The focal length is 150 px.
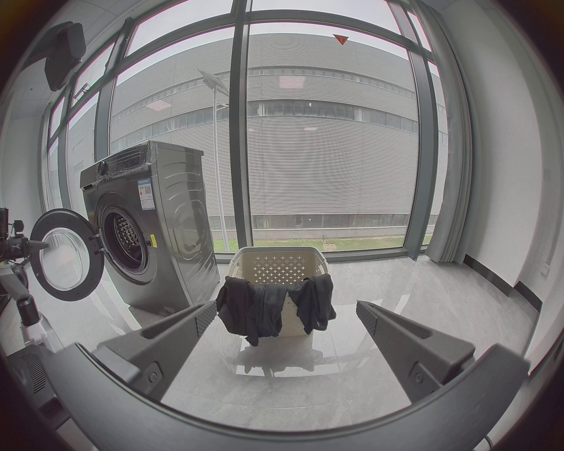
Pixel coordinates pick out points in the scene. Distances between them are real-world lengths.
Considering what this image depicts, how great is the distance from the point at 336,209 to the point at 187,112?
4.419 ft

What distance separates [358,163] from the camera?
100.9cm

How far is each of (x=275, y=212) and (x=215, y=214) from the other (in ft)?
1.507

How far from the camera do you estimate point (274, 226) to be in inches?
45.84

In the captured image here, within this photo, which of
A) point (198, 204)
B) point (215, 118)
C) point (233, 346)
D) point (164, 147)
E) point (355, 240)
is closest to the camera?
point (164, 147)

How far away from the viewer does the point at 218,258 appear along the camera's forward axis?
1.178 metres

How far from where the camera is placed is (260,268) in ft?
2.457

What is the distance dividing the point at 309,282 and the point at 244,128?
972 millimetres

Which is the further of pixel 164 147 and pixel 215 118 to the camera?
pixel 215 118

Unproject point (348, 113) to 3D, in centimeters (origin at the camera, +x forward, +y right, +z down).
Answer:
(88.2, 46.6, -79.1)

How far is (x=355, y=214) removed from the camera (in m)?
1.138

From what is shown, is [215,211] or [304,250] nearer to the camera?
[304,250]

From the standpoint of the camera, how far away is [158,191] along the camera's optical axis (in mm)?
438

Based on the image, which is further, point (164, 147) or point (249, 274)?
point (249, 274)

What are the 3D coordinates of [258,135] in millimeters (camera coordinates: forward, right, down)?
(942, -165, -612)

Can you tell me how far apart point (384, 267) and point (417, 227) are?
1.570 ft

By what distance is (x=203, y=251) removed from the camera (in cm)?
76.9

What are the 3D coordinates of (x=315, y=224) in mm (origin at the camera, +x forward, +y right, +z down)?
(1163, 256, -7)

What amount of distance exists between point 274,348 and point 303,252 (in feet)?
1.500

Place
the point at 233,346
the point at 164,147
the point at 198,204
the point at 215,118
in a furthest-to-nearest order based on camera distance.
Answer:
the point at 215,118, the point at 198,204, the point at 233,346, the point at 164,147

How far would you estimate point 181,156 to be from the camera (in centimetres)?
55.6

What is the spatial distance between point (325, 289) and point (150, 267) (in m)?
0.714

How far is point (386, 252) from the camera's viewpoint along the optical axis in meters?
1.194
